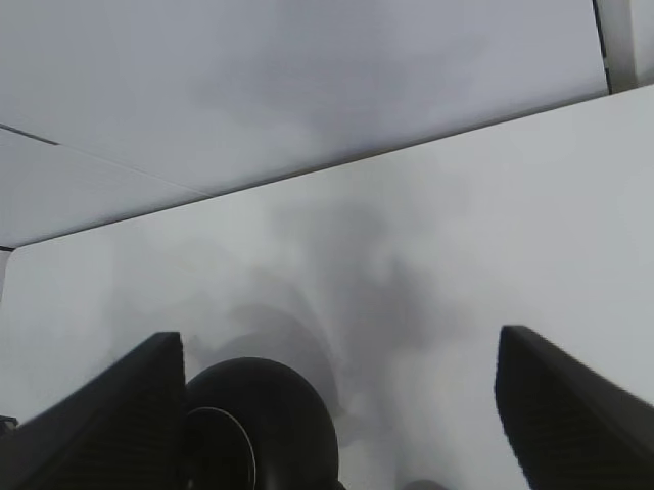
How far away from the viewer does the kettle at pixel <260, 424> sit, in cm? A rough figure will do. 27 centimetres
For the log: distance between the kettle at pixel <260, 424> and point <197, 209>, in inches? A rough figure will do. 13 inches
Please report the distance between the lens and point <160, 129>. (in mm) 391 millimetres
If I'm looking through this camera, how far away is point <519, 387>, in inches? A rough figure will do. 4 inches
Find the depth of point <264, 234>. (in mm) 497 millimetres
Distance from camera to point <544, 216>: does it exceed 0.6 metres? No
